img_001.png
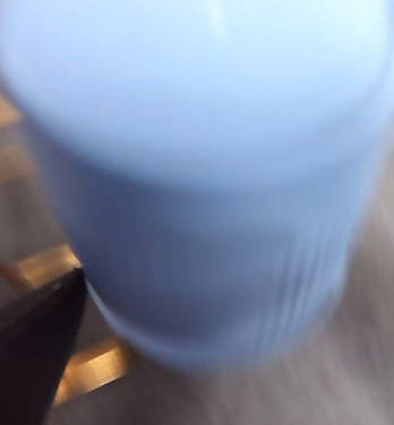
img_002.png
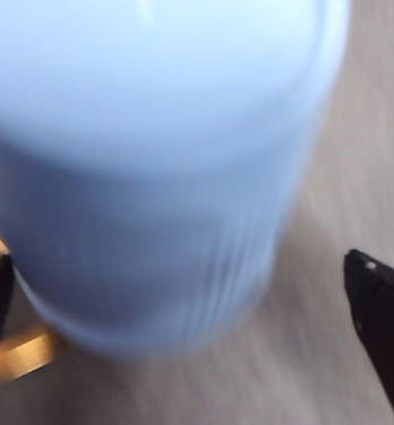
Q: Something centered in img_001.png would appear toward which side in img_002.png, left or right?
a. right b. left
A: b
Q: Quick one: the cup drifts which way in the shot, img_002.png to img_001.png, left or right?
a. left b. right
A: b
